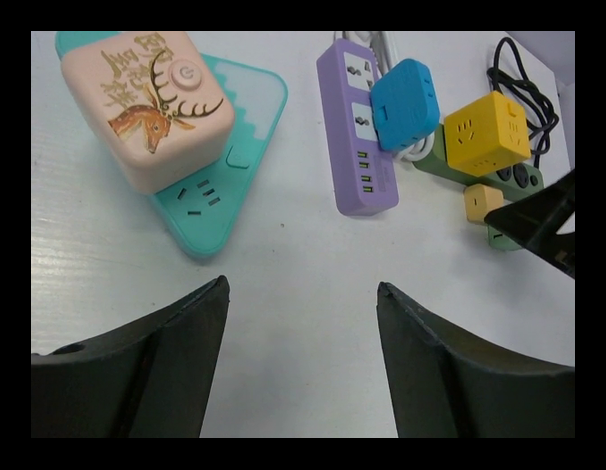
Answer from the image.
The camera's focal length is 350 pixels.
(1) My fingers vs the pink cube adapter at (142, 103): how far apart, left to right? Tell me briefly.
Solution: 7.0 centimetres left, approximately.
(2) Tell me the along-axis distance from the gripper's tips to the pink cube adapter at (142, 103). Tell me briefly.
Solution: Approximately 6.1 centimetres.
